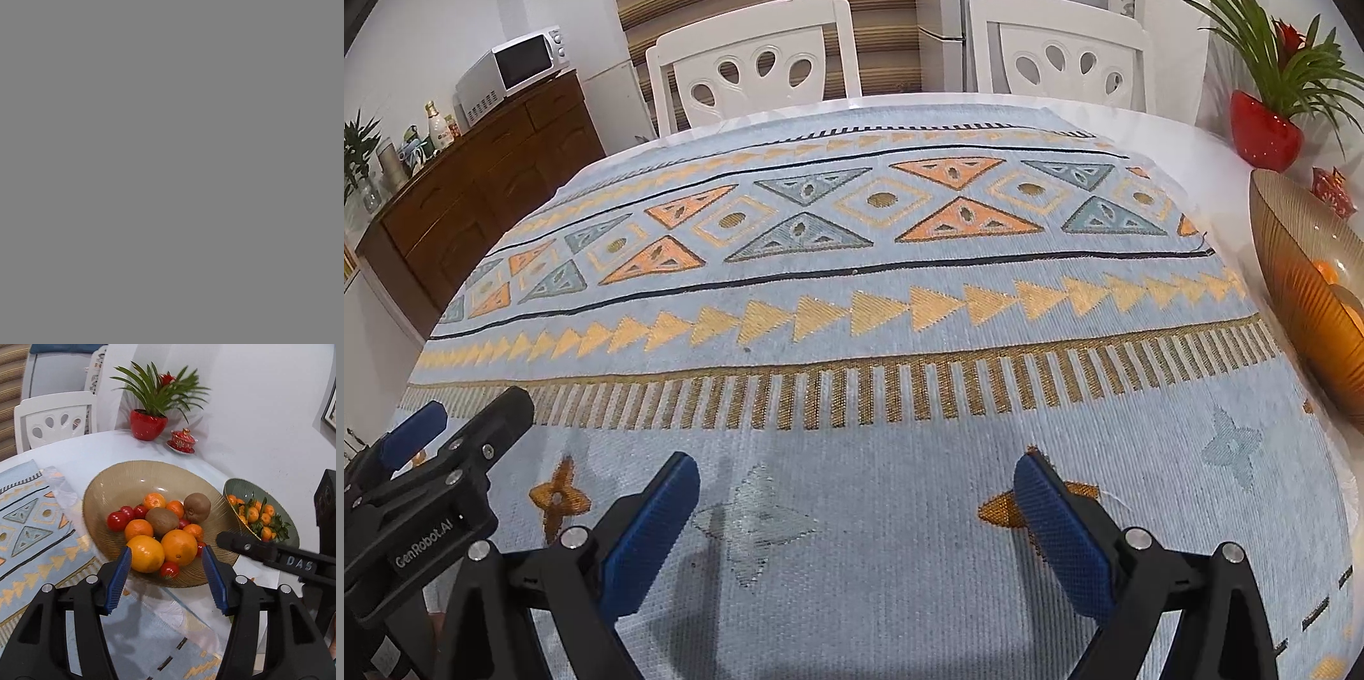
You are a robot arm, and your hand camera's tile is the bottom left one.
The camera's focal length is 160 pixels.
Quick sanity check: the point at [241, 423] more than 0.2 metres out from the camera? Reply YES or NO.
YES
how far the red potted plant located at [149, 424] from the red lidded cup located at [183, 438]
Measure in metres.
~0.139 metres
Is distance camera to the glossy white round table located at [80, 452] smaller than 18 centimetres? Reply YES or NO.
NO
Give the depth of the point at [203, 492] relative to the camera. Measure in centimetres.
~34.8 centimetres
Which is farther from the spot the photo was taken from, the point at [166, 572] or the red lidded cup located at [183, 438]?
The red lidded cup located at [183, 438]
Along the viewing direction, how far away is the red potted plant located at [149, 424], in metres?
~0.529 metres
